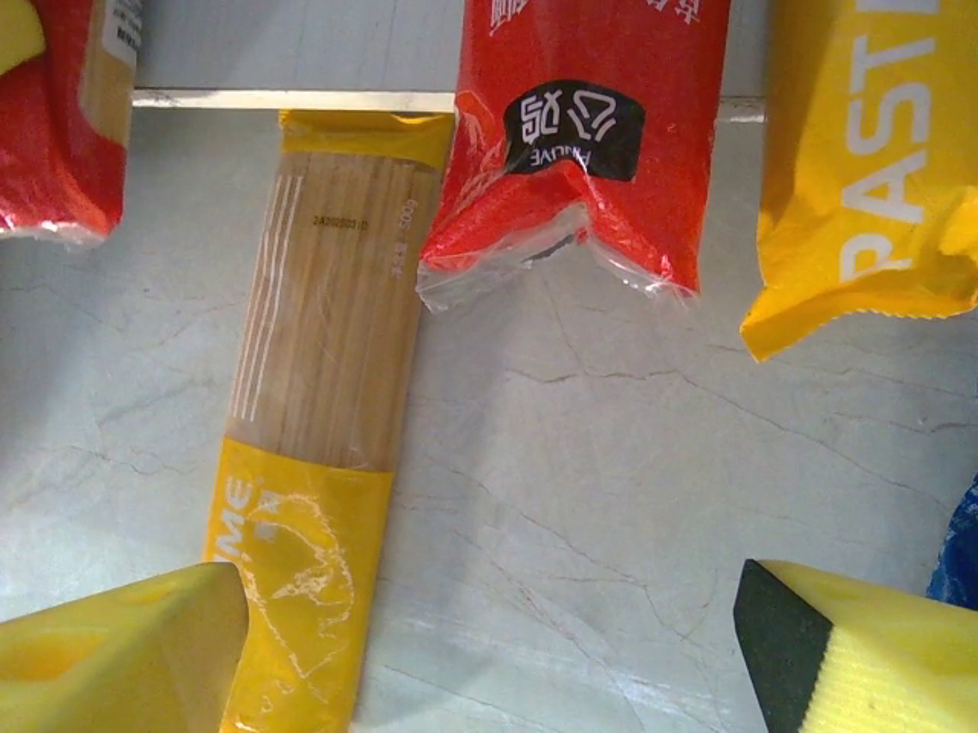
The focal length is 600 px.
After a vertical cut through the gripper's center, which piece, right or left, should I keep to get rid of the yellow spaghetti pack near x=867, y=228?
left
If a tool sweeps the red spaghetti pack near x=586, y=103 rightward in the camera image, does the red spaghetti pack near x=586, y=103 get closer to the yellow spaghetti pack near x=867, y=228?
yes
